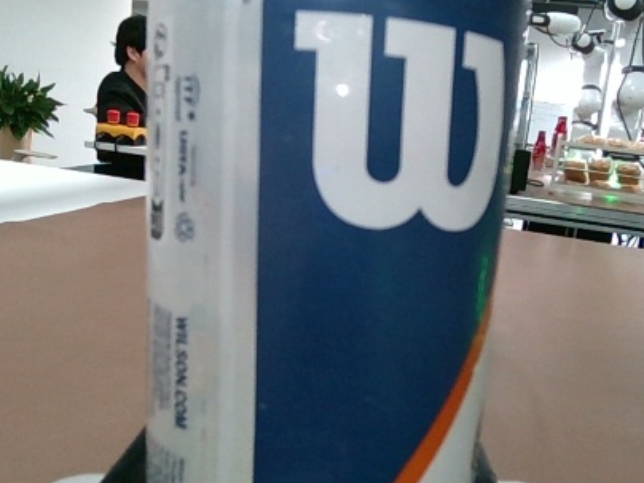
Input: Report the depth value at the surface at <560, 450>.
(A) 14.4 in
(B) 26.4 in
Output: (A) 14.4 in
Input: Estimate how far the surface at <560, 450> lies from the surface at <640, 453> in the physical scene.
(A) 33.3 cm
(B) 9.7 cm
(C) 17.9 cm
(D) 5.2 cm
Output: (D) 5.2 cm
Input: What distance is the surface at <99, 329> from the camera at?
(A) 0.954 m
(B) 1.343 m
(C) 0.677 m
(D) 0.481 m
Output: (D) 0.481 m
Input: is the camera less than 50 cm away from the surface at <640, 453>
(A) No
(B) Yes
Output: (B) Yes
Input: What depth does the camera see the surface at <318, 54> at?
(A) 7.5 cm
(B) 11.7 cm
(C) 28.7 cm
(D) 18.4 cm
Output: (A) 7.5 cm
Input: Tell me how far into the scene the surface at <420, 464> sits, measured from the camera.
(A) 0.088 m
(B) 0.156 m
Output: (A) 0.088 m
